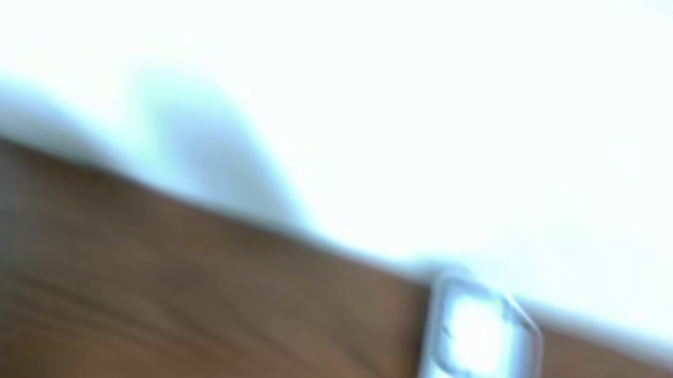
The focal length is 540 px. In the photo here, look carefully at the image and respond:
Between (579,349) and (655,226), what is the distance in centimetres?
19.9

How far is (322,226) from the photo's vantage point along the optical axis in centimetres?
55.5

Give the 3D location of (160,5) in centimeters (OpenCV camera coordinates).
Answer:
(-12.3, -12.7, 38.1)

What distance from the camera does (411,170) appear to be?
47.7 cm

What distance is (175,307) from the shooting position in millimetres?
472

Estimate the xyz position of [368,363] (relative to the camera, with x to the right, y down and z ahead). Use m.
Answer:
(0.031, 0.170, 0.510)

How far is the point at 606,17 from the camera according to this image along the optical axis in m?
0.35

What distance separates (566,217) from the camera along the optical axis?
0.50 metres

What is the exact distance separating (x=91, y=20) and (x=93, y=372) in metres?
0.27

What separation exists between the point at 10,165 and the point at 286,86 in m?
0.28

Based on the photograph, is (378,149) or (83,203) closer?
(378,149)

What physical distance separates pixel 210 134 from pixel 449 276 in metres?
0.26

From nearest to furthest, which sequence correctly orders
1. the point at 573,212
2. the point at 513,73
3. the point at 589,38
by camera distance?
the point at 589,38
the point at 513,73
the point at 573,212

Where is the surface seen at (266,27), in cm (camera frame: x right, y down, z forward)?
(-4.9, -11.3, 38.4)

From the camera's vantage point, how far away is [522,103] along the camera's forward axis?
1.334ft

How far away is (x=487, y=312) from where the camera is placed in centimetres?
49.0

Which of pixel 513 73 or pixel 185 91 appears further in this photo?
pixel 185 91

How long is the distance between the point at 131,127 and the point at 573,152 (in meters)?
0.38

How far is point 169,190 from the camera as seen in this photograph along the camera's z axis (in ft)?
1.77

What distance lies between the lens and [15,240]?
0.46 meters

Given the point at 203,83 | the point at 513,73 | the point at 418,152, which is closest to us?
the point at 513,73

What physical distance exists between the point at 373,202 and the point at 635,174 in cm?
22.5

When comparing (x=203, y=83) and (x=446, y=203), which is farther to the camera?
(x=446, y=203)
